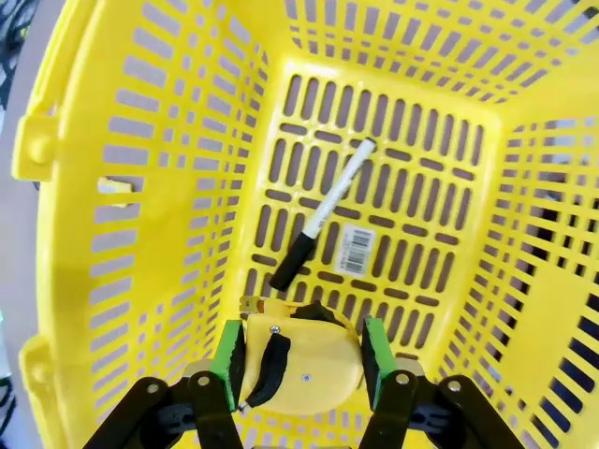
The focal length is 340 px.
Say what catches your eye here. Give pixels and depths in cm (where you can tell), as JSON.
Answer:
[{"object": "yellow basket", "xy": [140, 186]}, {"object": "yellow-and-black tape measure", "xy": [313, 374], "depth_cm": 13.6}]

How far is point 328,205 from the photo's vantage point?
249mm

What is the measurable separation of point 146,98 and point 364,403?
28.7cm

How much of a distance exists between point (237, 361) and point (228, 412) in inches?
1.45

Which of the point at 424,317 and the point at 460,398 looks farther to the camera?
the point at 424,317

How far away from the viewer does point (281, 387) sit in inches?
5.42

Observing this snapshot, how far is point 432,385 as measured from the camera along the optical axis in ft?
0.315

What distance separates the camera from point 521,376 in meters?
0.157

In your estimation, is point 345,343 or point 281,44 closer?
point 345,343

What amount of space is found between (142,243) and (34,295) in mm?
313

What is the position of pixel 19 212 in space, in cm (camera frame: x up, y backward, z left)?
(2.4, -30.7, 33.4)

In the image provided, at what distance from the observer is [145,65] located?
0.117 meters

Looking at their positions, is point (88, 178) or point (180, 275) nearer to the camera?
point (88, 178)

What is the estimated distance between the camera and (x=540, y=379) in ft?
0.463

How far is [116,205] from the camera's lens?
0.412 feet

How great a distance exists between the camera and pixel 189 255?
198 mm

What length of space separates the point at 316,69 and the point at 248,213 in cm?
12.6

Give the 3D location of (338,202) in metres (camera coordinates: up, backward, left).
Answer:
(0.023, -0.251, -0.029)
